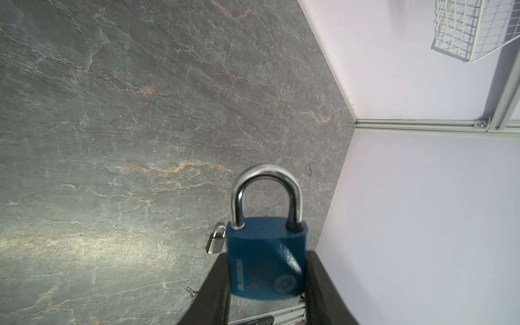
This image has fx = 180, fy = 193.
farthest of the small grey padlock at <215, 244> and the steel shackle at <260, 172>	small grey padlock
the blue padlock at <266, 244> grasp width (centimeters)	4
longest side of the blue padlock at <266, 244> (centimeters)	6
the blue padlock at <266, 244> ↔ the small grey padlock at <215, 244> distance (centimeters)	32
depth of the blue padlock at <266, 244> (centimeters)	8
